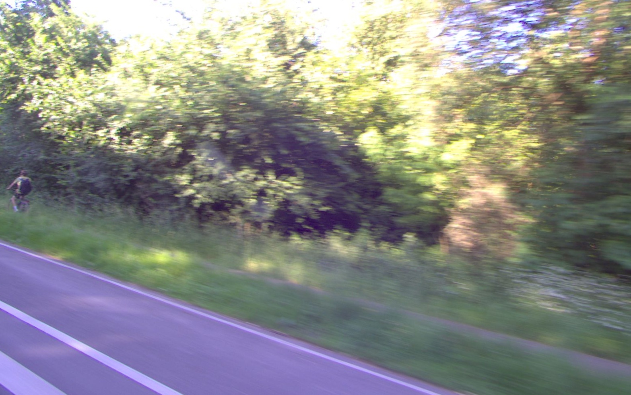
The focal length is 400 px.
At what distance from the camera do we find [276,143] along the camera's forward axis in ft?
38.1

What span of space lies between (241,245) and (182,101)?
4.11 m

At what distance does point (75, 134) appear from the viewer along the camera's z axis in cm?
1752

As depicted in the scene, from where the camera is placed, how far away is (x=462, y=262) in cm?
955

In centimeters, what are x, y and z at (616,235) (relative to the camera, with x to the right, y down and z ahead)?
(620, 76, 831)

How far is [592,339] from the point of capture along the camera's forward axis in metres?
6.72

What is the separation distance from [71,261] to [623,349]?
1019 cm

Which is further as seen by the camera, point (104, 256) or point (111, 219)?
point (111, 219)

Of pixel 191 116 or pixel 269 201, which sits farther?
pixel 269 201

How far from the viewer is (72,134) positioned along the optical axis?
1718 centimetres

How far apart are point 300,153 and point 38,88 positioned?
1012cm

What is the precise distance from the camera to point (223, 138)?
12.2 metres

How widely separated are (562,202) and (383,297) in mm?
4142

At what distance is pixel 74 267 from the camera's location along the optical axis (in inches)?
302

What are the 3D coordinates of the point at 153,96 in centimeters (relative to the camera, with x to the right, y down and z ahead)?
(-519, -310, 1273)

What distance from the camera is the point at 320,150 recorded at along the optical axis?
1285cm

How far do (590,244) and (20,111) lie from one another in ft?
74.1

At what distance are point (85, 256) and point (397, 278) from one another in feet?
22.5

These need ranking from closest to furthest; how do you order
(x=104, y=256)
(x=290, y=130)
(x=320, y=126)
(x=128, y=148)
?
(x=104, y=256), (x=290, y=130), (x=320, y=126), (x=128, y=148)

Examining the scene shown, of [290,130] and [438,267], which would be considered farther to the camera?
[290,130]

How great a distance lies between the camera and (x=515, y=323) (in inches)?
287

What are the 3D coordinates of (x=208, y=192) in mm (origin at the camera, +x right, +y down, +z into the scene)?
(-3489, -140, 12857)

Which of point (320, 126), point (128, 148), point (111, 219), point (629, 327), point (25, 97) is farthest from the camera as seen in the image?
point (25, 97)
